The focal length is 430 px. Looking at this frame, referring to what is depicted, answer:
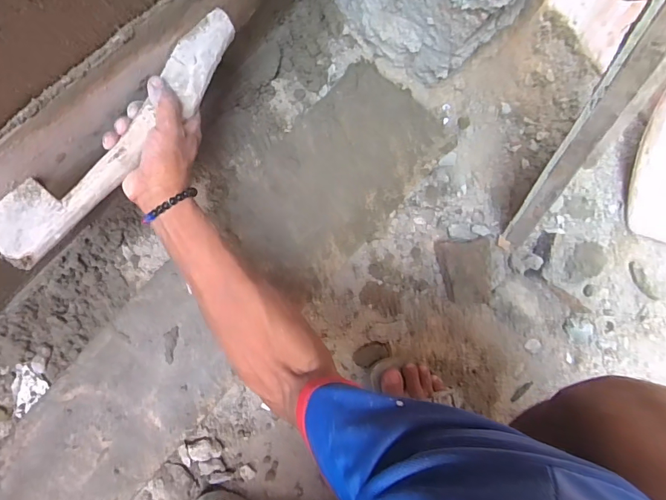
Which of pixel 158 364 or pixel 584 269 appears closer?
pixel 158 364

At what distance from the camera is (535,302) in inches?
25.43

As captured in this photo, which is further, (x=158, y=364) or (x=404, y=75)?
(x=404, y=75)

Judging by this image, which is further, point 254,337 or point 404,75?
point 404,75

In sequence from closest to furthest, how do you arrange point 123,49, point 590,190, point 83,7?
point 83,7, point 123,49, point 590,190

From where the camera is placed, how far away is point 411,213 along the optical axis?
0.632 metres

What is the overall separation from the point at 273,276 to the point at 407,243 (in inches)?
7.82

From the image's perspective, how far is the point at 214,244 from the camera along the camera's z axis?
16.02 inches

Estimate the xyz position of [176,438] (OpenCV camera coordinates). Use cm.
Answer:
(-20.2, 24.3, 52.5)

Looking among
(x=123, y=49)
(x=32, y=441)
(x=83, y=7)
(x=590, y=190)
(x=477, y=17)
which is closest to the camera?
(x=83, y=7)

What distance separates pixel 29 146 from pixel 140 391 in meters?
0.330

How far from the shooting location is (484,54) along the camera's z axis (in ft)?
2.104

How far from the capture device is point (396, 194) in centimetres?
59.8

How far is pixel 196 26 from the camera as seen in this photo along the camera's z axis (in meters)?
0.422

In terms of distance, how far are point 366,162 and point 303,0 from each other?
251 mm

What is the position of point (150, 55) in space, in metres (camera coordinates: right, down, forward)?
(-0.178, -0.189, 0.399)

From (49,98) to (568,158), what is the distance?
48.3cm

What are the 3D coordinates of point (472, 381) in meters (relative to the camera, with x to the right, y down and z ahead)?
(0.191, 0.186, 0.635)

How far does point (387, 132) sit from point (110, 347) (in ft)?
1.533

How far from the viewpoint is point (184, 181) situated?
1.320ft

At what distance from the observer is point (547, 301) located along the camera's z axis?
2.166ft

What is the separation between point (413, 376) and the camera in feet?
1.957

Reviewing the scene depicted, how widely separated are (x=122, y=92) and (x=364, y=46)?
1.166ft
